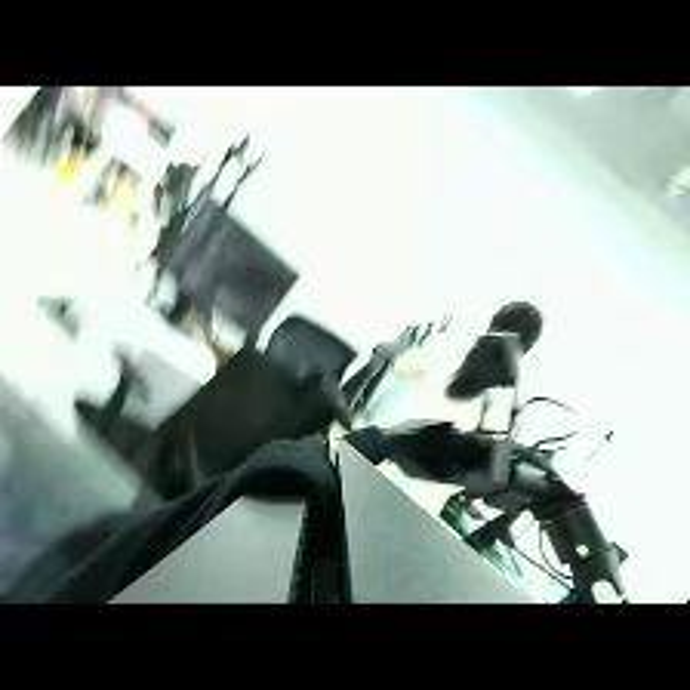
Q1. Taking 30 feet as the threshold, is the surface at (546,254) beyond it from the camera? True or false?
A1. False

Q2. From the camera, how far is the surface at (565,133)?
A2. Its depth is about 13.3 feet.

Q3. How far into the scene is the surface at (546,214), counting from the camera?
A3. It's roughly 13.1 feet from the lens.

